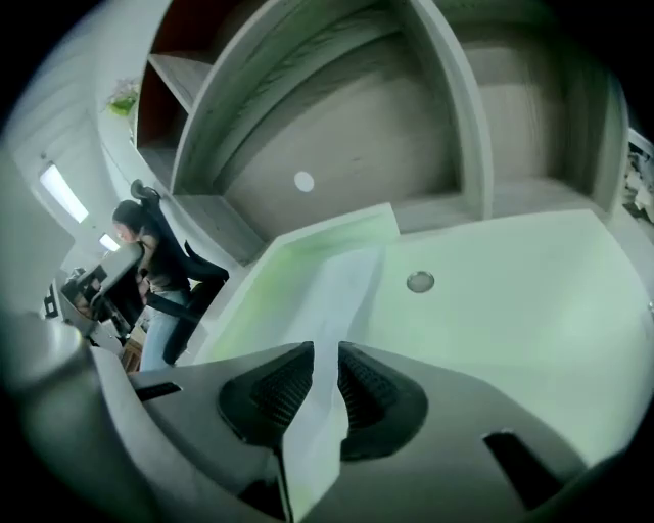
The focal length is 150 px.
Prompt: I'd like the distance from the camera to the folder @ (347,284). In centimeters, please.
Response: The folder @ (347,284) appears at a camera distance of 19.8 centimetres.

Prompt: Give a pixel on the round snap, and its distance along the optical axis in centimeters.
Response: (418,281), 14.7 centimetres

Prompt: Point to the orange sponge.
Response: This photo doesn't show any orange sponge.

